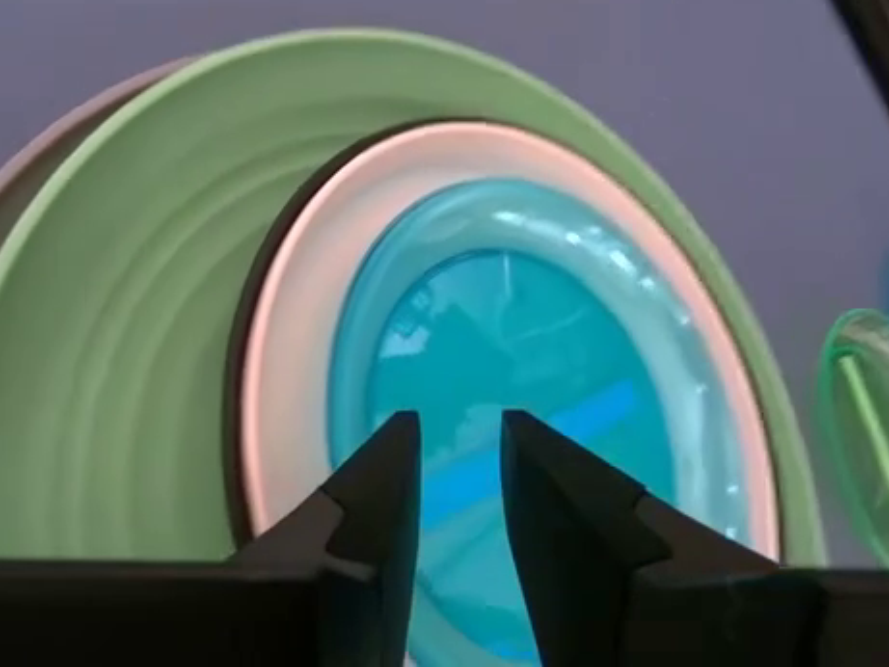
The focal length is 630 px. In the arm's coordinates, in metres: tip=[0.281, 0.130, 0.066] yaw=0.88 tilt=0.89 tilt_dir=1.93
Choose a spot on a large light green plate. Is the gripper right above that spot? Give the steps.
Large light green plate: pixel (74, 471)
Where the gripper would land: (276, 493)
Error right in the image ≈ -0.055 m
Error up in the image ≈ -0.003 m
Image right, in the arm's axes = (cos(yaw), sin(yaw)) = (cos(0.88), sin(0.88)) = (0.637, 0.771)
Image up, in the arm's axes = (-sin(yaw), cos(yaw)) = (-0.771, 0.637)
Move = error right * image right + error up * image up = -0.055 * (0.637, 0.771) + (-0.003) * (-0.771, 0.637) = (-0.033, -0.044) m
Goal = tip + move = (0.281, 0.130) + (-0.033, -0.044) = (0.248, 0.086) m
Distance to move = sqrt((-0.033)^2 + (-0.044)^2) = 0.055 m
Lined up (within 0.02 m)? 0.055 >= 0.02, so no
